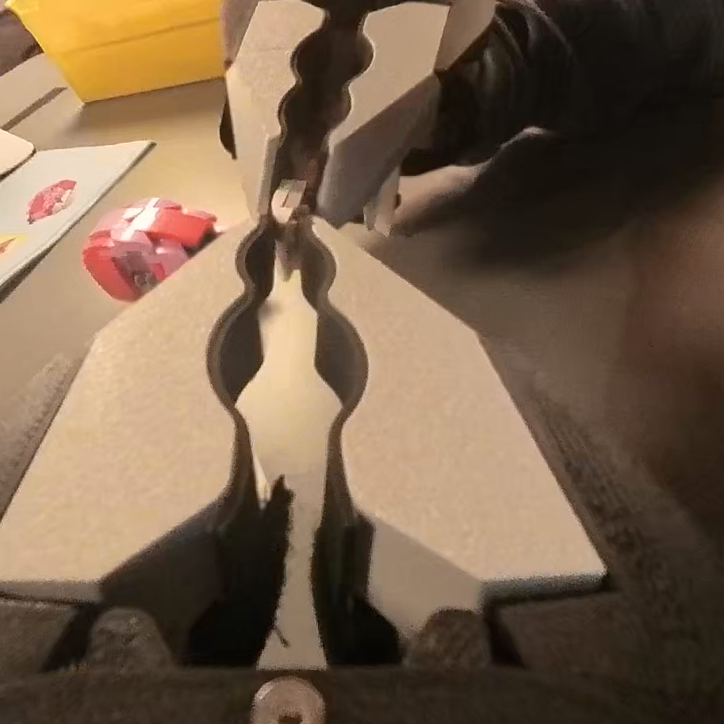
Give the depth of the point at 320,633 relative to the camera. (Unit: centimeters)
approx. 18 cm
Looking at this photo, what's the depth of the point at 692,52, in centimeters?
approx. 28 cm
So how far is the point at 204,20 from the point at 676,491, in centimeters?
approx. 46 cm
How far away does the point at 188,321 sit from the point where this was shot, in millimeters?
approx. 98 mm
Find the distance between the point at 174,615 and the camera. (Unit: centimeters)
approx. 7 cm
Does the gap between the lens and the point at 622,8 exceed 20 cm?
yep
